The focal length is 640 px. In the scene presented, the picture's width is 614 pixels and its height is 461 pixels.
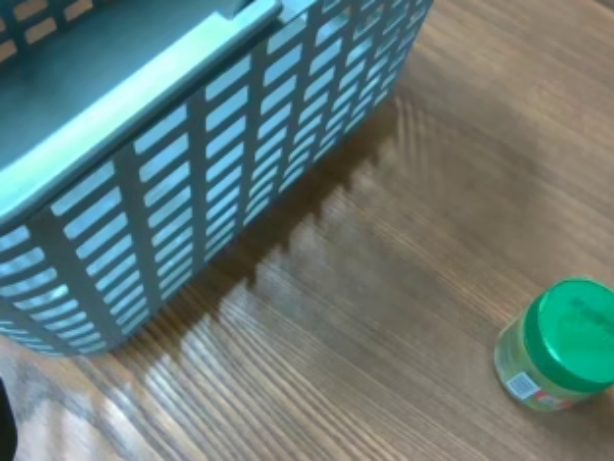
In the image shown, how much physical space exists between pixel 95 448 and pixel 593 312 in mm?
318

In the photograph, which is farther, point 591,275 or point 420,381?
point 591,275

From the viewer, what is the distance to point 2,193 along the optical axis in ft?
0.58

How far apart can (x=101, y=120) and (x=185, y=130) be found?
0.07m

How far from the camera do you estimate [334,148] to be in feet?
1.60

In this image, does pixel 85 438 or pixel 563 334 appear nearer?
pixel 563 334

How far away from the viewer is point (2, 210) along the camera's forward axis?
0.573 feet

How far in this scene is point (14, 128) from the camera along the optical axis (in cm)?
48.8

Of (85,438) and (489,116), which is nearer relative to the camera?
(85,438)

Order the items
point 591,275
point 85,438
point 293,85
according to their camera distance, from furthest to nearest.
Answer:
1. point 591,275
2. point 85,438
3. point 293,85

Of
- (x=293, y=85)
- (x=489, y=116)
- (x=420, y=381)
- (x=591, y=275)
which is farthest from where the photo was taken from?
(x=489, y=116)

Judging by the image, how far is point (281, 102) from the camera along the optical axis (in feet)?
1.05

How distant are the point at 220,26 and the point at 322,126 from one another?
0.678 ft

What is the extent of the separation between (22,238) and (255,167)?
0.17 m

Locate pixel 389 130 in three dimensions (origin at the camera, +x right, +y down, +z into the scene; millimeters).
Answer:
(71, -87, 543)

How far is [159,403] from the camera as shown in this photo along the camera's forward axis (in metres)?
0.43

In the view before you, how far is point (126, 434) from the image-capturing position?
41.6cm

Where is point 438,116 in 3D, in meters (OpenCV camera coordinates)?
(0.117, -0.101, 0.554)

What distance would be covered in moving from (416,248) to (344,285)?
0.216 feet

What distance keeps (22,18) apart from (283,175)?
0.833 feet

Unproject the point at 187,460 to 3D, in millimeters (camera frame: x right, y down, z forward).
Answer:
(-74, 142, 411)

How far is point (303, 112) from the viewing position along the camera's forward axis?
357mm

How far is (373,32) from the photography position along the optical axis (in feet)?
1.17
